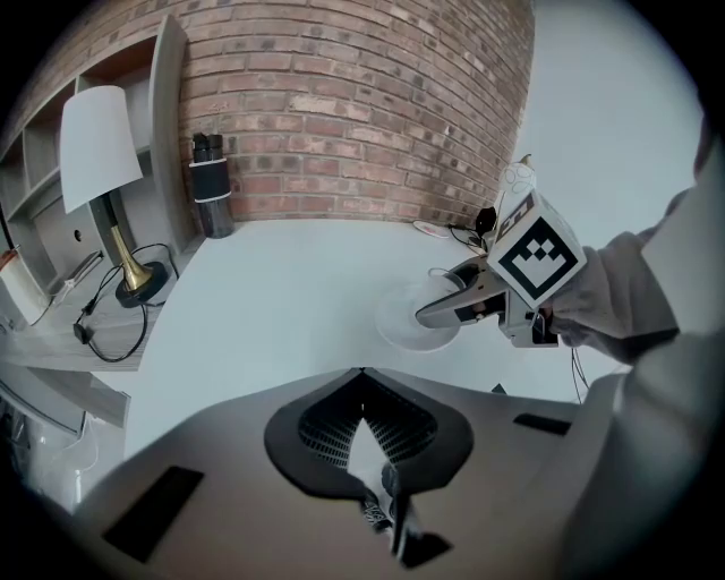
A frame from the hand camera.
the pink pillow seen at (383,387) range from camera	Not in the image
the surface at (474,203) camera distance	74 cm
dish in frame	YES
